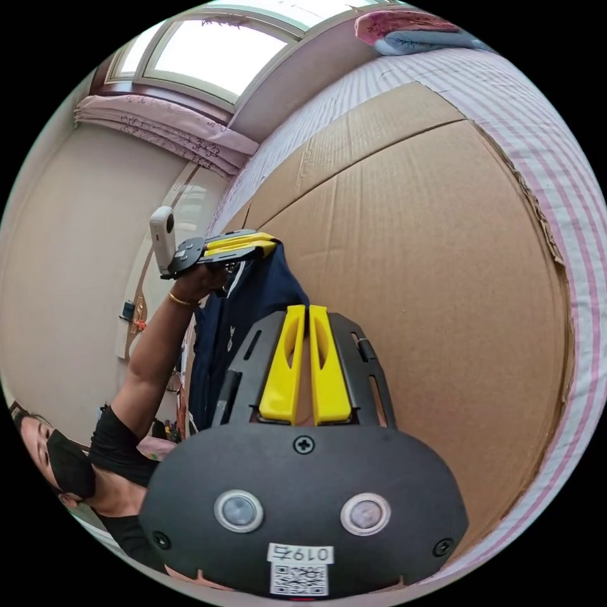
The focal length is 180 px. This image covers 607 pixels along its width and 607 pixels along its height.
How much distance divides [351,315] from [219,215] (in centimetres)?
181.8

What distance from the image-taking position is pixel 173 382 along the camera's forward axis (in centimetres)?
153.9

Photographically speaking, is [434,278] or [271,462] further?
[434,278]

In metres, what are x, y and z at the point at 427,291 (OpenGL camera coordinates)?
(0.119, 0.018, -0.145)

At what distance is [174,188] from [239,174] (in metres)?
0.805

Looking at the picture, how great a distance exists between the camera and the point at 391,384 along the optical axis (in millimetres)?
147

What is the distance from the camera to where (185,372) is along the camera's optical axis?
0.976 m

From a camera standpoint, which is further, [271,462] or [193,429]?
[193,429]

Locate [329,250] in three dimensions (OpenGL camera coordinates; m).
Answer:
(0.039, 0.087, -0.249)

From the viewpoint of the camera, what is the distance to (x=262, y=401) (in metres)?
0.063

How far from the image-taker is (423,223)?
15.6 cm

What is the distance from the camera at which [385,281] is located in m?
0.175

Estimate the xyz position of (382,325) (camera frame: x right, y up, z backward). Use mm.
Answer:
(80, -16, -167)

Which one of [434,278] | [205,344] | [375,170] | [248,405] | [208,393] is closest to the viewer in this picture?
[248,405]

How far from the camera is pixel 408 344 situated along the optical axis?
14.8cm

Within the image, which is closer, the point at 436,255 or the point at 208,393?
the point at 436,255

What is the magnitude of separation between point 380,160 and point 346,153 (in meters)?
0.109

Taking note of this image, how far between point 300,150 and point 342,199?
41.8 centimetres

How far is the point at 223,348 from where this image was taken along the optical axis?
1.463 ft

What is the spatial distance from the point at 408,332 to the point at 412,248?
0.088 m

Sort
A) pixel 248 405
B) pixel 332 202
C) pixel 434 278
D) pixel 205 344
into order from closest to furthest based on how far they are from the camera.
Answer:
pixel 248 405
pixel 434 278
pixel 332 202
pixel 205 344

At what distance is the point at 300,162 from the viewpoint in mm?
430

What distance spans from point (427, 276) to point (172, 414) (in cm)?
241.7
